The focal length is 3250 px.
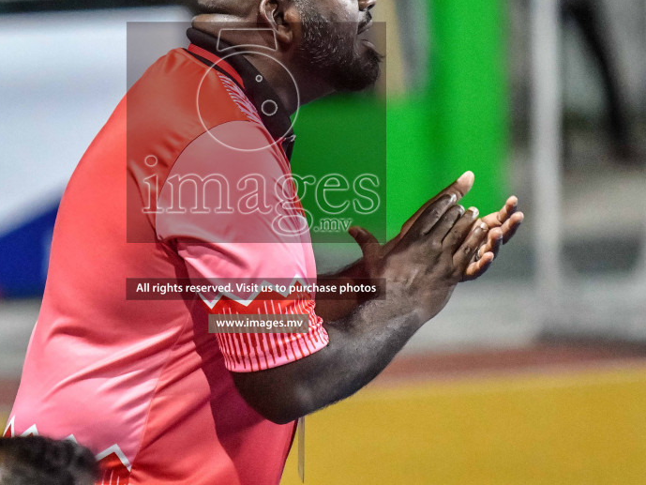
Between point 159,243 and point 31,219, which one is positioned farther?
point 31,219

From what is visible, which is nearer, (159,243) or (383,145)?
(159,243)

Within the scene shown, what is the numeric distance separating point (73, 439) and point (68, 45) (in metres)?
14.8

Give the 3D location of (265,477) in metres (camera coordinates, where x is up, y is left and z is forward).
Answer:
(-0.39, 0.09, 5.34)

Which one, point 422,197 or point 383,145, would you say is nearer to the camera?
point 383,145

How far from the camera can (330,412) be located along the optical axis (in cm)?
1555

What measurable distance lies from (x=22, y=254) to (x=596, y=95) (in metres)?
14.6

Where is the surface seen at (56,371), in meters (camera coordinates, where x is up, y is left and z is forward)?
(-0.20, 0.42, 5.16)

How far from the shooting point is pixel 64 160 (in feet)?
63.7

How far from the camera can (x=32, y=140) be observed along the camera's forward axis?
19366 mm

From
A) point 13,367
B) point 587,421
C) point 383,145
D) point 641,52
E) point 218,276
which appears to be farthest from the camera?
point 641,52

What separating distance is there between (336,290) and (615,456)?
27.5ft

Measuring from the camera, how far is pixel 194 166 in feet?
16.2

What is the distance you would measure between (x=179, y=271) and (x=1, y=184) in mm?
14440

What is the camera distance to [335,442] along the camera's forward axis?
14.6m

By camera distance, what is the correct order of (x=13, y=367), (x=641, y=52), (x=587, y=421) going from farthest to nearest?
(x=641, y=52)
(x=13, y=367)
(x=587, y=421)

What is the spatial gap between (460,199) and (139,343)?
575mm

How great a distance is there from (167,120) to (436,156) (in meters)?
19.5

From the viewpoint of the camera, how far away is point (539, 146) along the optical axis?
755 inches

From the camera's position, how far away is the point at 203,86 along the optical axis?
5.04 metres

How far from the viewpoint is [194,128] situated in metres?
4.97

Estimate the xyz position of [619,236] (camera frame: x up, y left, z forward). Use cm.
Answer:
(4, -231, 2534)

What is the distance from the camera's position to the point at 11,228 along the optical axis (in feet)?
63.5
